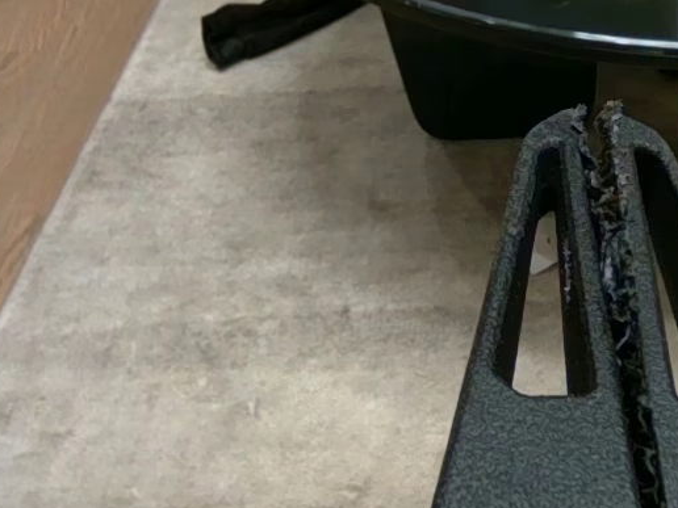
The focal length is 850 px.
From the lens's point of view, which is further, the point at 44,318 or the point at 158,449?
the point at 44,318

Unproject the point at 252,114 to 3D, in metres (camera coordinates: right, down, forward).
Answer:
(-0.117, -0.199, 1.243)

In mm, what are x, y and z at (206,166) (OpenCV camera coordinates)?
(-168, -119, 1180)

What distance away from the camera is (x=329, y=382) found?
2.980 feet

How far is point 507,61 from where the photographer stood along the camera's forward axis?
40.46 inches

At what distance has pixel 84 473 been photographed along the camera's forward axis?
88.7cm

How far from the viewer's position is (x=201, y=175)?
1168 millimetres

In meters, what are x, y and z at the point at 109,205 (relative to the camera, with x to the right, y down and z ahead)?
(-0.280, -0.065, 1.153)

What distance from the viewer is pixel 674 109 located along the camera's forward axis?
3.623ft

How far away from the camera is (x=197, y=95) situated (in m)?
1.300

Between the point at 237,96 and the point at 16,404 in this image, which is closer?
the point at 16,404

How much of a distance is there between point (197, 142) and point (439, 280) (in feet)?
1.396

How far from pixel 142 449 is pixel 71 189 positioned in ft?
1.399

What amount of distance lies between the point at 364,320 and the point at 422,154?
0.922ft

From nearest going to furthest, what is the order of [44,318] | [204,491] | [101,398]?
1. [204,491]
2. [101,398]
3. [44,318]

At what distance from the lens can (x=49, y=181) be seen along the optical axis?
1.209 metres

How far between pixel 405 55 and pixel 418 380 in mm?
406

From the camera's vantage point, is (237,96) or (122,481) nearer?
(122,481)

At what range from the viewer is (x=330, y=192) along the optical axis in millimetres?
1105

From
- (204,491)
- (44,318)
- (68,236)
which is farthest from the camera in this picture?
(68,236)

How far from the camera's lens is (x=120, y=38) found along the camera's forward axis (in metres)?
1.444

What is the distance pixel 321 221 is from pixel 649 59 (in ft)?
1.909

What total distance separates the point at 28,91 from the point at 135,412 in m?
0.651
